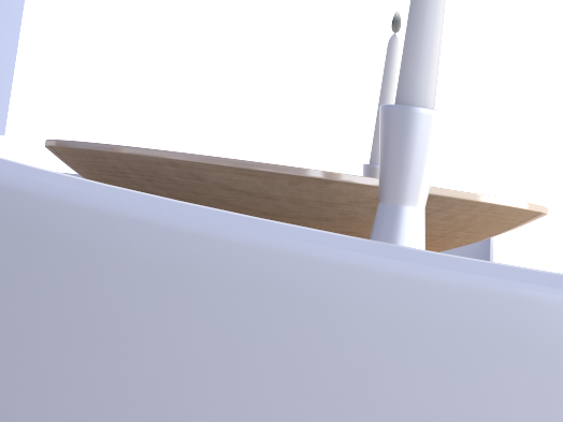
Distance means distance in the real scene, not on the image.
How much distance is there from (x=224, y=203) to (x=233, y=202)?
1 centimetres

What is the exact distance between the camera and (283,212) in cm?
76

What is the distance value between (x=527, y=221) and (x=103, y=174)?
380 millimetres

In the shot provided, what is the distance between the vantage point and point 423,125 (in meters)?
0.56

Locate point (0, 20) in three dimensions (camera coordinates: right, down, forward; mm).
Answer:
(-1017, -688, 3384)

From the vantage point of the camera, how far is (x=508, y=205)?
2.59 ft

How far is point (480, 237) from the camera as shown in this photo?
87cm

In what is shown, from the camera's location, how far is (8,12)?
11.3 ft

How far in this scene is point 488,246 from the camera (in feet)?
5.40

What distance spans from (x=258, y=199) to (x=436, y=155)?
213 mm

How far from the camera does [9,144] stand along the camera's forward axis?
2.39 meters

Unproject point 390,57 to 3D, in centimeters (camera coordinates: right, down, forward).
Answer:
(15, -22, 133)

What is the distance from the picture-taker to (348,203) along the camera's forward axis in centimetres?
74

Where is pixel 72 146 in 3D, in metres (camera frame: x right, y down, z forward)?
(-0.18, -0.05, 0.80)

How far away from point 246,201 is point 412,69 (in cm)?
23

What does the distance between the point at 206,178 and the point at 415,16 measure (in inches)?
9.4

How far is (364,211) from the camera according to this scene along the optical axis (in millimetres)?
753
